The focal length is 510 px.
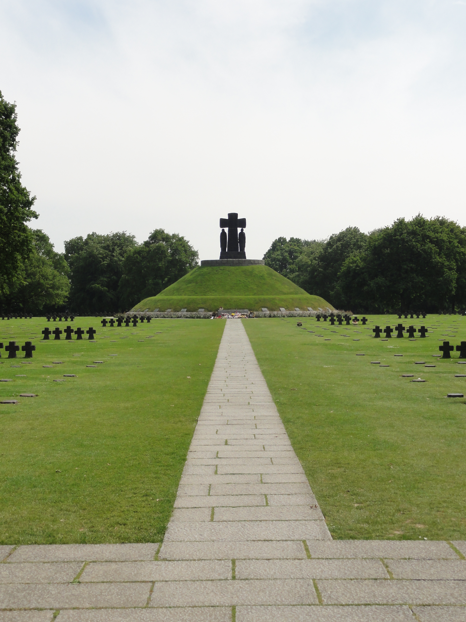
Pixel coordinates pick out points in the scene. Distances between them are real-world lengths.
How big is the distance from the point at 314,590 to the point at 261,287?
7588cm

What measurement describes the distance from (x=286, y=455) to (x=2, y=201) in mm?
26831

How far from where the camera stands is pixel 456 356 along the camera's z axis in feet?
63.6

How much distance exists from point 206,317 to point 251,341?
122 ft

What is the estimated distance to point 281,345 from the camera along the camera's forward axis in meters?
23.9

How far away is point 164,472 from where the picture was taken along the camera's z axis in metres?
6.26

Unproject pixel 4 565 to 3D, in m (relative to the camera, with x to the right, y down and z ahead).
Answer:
(-1.81, 2.01, 4.02)

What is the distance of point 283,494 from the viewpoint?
5.50m

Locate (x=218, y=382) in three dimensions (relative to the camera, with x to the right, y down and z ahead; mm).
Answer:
(-370, 1858, 13219)

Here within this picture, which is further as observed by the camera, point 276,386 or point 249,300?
point 249,300

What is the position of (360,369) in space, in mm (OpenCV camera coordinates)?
(3899, 1799, 15586)

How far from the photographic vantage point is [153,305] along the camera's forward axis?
7138 centimetres

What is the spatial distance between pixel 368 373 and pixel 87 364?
938cm

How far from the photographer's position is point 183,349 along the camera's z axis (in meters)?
22.6

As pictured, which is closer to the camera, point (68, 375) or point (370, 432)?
point (370, 432)

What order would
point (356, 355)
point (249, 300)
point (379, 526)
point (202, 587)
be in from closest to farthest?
point (202, 587) < point (379, 526) < point (356, 355) < point (249, 300)

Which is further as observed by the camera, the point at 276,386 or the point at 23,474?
the point at 276,386

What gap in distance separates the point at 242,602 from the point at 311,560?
0.81 meters

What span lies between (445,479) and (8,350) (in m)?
18.0

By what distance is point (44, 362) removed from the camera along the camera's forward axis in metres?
18.3

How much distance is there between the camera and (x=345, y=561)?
4031 millimetres

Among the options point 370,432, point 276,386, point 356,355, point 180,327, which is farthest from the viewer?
point 180,327

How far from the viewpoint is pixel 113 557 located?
412 centimetres
